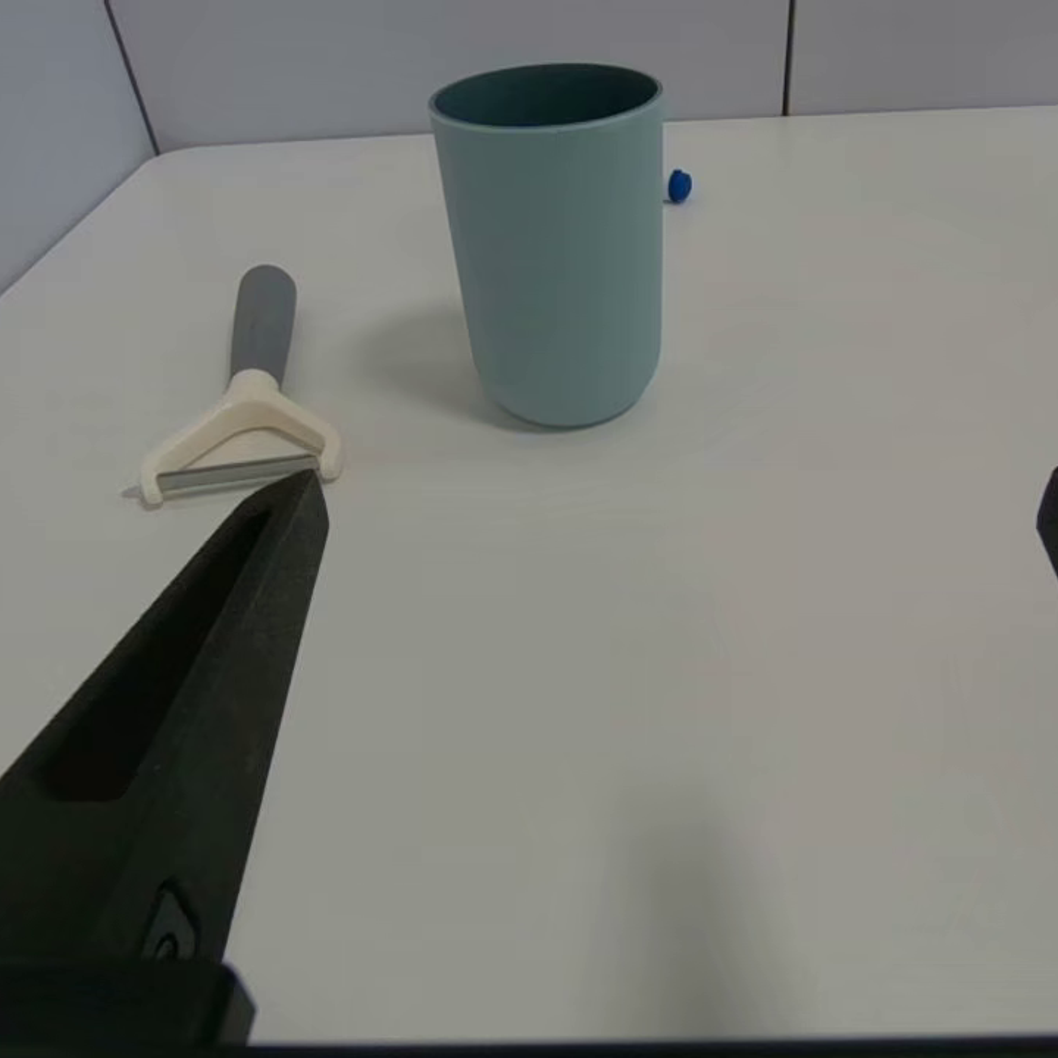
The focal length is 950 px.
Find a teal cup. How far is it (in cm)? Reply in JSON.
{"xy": [567, 252], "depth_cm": 28.8}
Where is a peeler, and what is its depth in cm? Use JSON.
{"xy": [253, 406], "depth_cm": 33.9}
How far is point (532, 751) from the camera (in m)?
0.231
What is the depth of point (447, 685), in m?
0.250
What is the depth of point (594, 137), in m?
0.266
